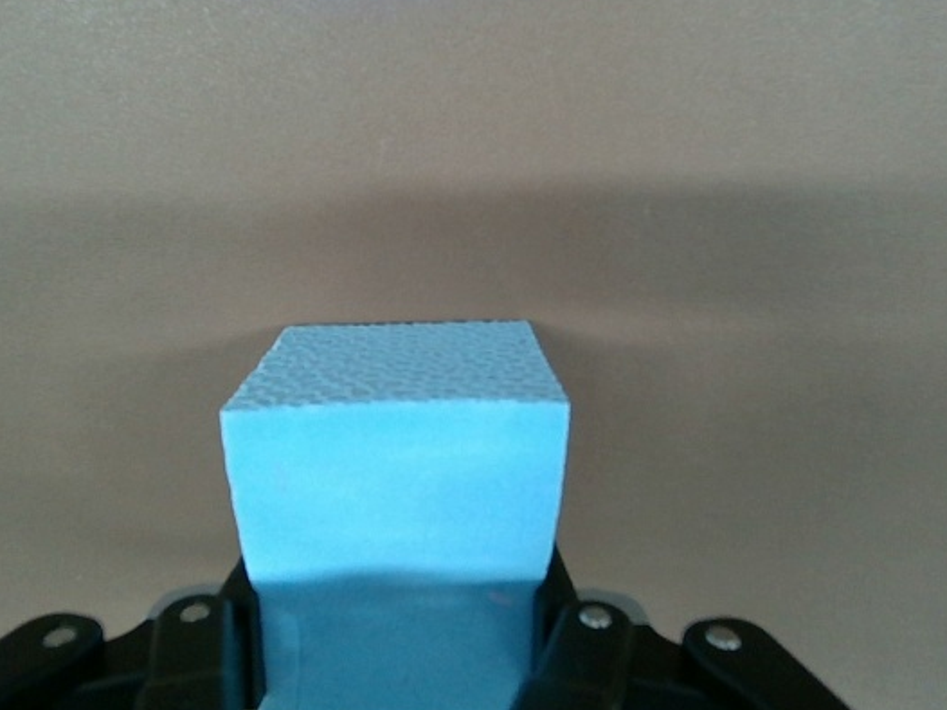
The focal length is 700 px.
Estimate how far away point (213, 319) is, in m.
0.171
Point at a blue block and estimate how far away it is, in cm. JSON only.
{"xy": [395, 451], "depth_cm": 11.7}
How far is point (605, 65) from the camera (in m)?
0.157
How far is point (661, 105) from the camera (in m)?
0.160
